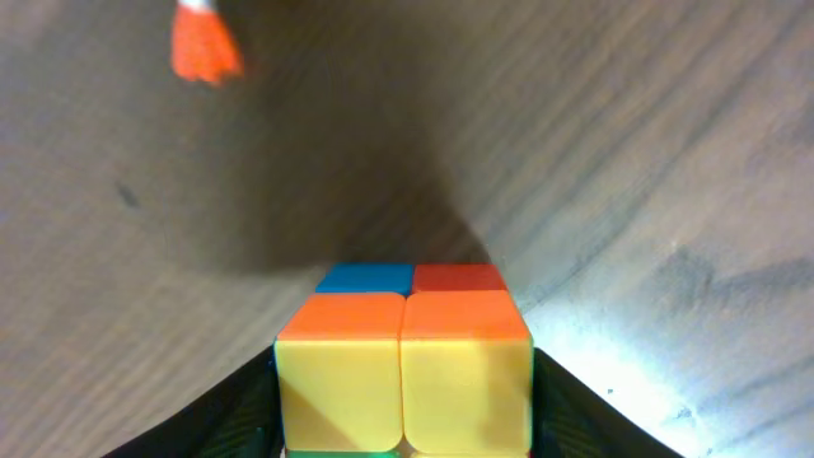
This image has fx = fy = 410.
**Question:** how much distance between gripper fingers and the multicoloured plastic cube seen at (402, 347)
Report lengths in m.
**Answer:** Roughly 0.02 m.

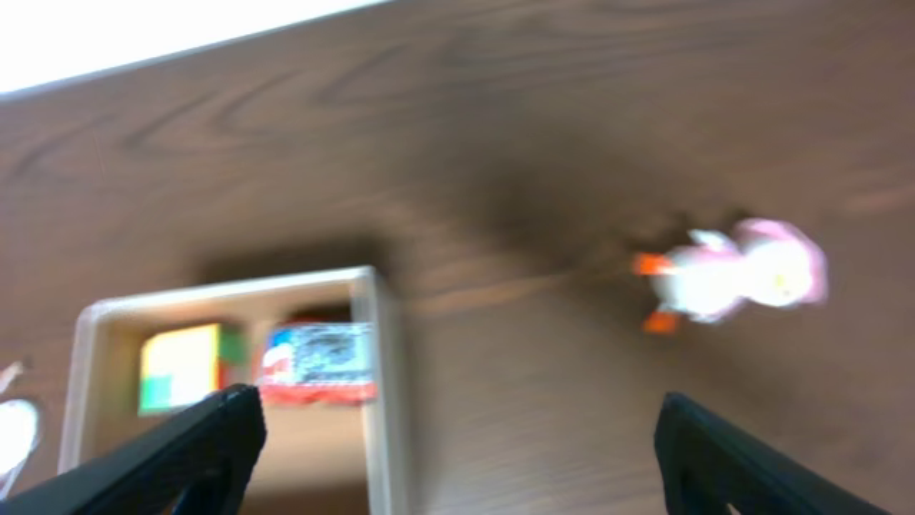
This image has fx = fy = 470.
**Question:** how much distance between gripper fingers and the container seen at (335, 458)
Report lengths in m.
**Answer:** Roughly 0.30 m.

